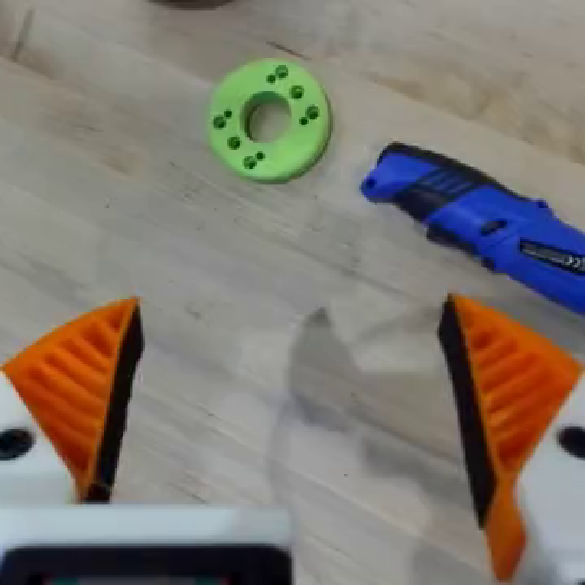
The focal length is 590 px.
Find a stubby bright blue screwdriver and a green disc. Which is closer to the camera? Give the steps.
Stubby bright blue screwdriver: at (498, 225), depth ≈ 37.2 cm
Green disc: at (270, 80), depth ≈ 43.3 cm
Comparison: 37.2 < 43.3
Closer to the camera: stubby bright blue screwdriver
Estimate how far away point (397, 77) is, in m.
0.43
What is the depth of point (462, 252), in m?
0.42
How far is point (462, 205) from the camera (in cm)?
37.8
